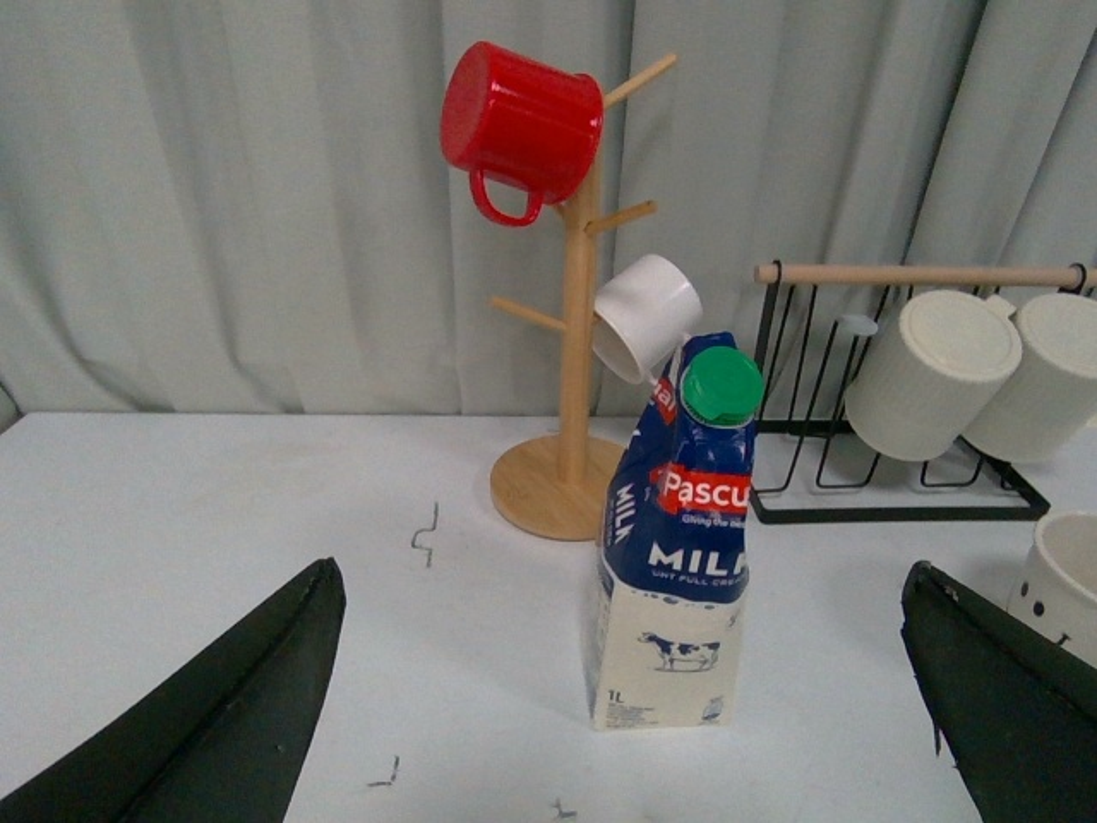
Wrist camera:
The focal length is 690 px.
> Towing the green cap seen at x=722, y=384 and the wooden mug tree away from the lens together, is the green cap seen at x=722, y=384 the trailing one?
yes
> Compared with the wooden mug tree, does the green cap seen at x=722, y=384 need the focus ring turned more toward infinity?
no
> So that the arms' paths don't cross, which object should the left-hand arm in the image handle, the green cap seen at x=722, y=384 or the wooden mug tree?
the wooden mug tree
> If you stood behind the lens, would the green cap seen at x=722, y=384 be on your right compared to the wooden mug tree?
yes
